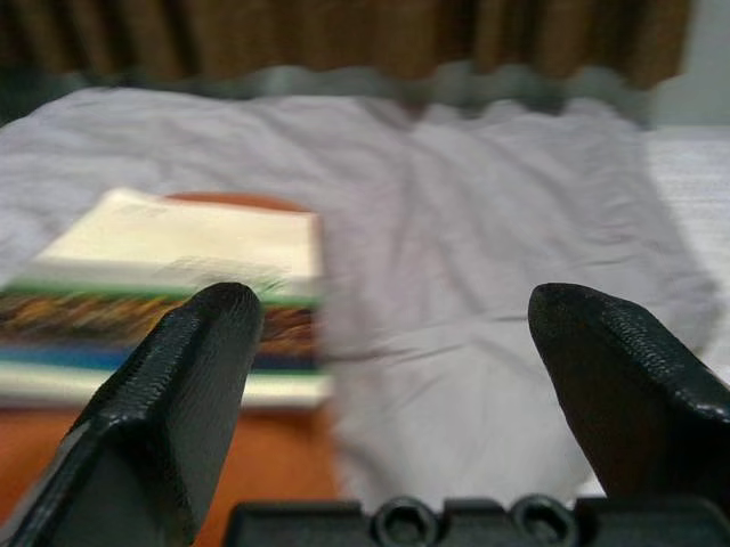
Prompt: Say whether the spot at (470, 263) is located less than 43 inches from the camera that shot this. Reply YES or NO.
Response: YES

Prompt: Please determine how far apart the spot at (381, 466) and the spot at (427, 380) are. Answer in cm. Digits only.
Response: 8.9

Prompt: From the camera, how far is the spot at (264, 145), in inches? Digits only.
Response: 33.0

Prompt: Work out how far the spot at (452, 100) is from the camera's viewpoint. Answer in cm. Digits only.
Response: 96.7

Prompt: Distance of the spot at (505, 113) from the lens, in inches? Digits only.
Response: 36.0

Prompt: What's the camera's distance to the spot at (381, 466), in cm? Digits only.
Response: 31.5

